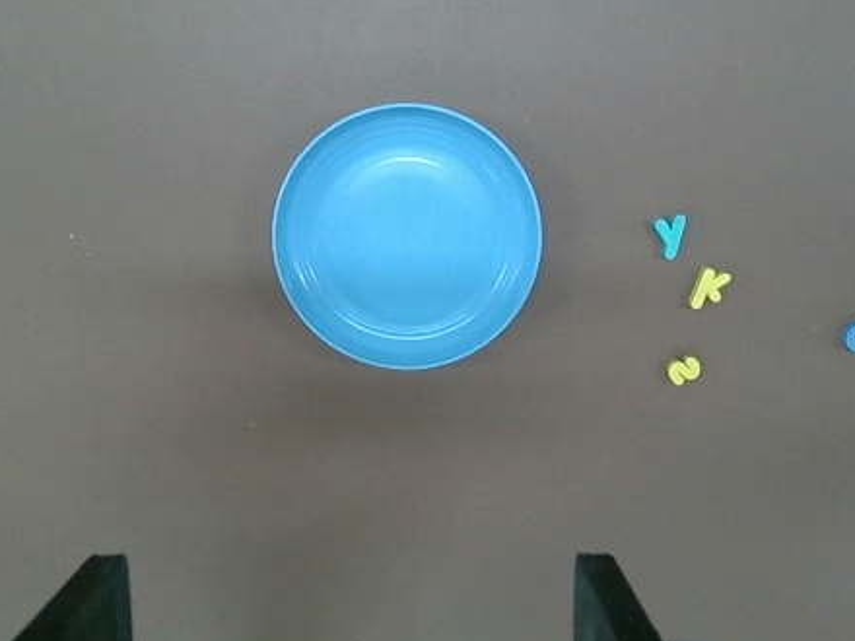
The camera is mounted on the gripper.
To pick up the blue plate at [407, 230], how wide is it across?
(1) 70.6 cm
(2) 10.4 cm
(3) 19.7 cm
(4) 37.3 cm
(3)
